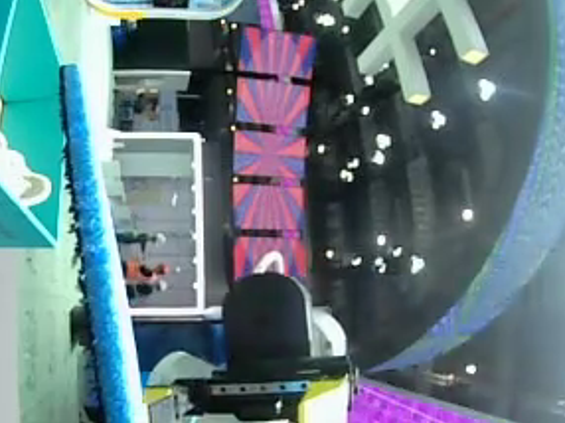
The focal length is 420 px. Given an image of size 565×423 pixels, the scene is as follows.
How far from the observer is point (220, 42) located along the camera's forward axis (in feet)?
24.04

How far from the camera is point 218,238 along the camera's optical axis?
698.9 centimetres

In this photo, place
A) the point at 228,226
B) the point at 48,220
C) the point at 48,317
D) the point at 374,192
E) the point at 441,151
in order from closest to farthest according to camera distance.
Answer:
1. the point at 48,220
2. the point at 48,317
3. the point at 441,151
4. the point at 374,192
5. the point at 228,226

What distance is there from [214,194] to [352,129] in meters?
2.65

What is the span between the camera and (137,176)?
22.236 feet

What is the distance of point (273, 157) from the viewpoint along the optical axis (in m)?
7.37

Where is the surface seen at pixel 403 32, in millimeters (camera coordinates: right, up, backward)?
(1893, 2619, -5544)

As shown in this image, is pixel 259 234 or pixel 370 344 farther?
pixel 259 234

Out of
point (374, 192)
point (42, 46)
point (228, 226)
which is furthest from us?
point (228, 226)

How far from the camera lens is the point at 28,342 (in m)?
2.96

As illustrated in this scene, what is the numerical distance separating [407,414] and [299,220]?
12.450 feet

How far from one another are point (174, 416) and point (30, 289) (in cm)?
361.7

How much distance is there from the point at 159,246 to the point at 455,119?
4994 millimetres

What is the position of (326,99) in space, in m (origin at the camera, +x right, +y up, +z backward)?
(0.884, 2.035, -7.470)

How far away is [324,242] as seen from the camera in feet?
23.95

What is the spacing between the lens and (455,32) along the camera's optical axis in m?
4.49

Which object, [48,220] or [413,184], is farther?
[413,184]

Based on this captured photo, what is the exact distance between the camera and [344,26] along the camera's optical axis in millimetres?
7084

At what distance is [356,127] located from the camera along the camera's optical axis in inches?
277.35

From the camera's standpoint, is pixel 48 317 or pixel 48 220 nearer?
pixel 48 220

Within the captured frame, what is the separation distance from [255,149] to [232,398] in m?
7.16

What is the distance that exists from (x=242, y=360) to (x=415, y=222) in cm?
574.0

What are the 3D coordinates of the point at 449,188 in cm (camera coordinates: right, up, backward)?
(222.2, 39.2, -524.2)
